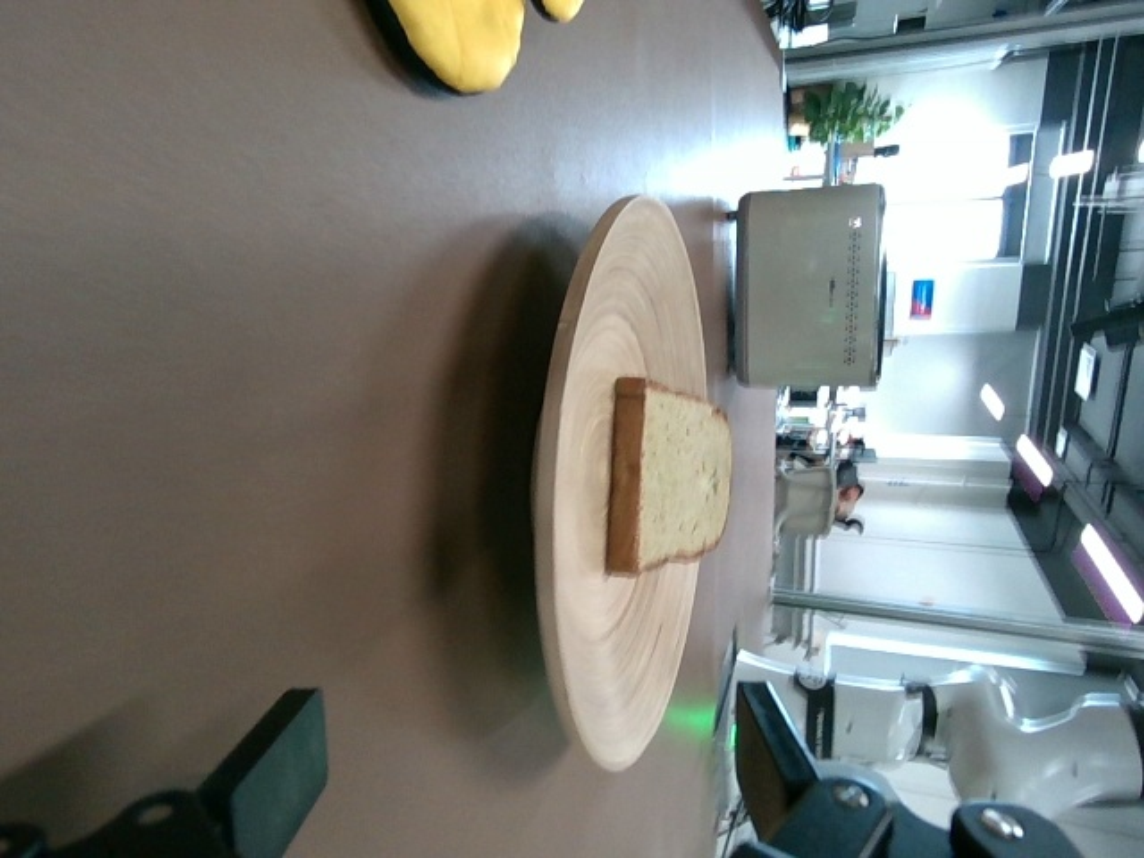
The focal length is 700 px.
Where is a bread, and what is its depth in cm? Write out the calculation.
Position in the image: (669, 499)
Edge pixels: (665, 562), (675, 392)
Span in pixels = √((675 − 665)² + (562 − 392)²) = 170 px
Real span ≈ 10.6 cm
Distance from the camera = focal length × real span / span in pixels = 700 × 10.6 / 170 = 43.6 cm
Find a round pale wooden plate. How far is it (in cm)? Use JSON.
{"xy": [614, 630], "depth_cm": 40.2}
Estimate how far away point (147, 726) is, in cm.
15.0
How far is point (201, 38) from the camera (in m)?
0.155
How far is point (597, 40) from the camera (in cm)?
39.4
